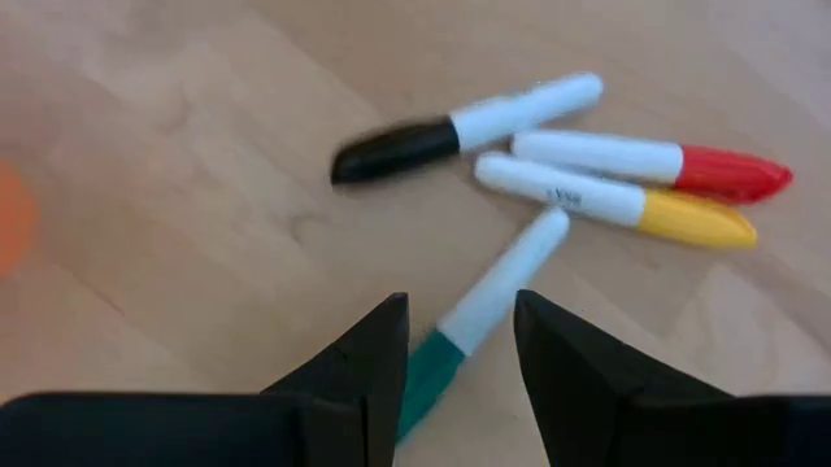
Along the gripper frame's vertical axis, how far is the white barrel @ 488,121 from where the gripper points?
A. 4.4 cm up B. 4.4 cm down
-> A
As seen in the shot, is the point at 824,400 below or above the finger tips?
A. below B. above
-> A
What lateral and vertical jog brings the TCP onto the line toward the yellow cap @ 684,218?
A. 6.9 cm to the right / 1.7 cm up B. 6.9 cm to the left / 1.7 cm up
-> A
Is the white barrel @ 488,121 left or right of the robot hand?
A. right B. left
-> A
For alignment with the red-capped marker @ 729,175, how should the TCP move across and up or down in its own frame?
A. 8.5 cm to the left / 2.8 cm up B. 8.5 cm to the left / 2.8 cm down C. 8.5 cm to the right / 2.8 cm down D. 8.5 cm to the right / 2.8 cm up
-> D
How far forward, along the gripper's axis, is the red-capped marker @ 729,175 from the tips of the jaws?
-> 3.1 cm
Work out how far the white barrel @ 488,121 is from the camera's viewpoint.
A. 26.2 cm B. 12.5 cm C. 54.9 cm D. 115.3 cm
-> B
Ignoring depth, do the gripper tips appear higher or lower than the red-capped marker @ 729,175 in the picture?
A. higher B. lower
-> B
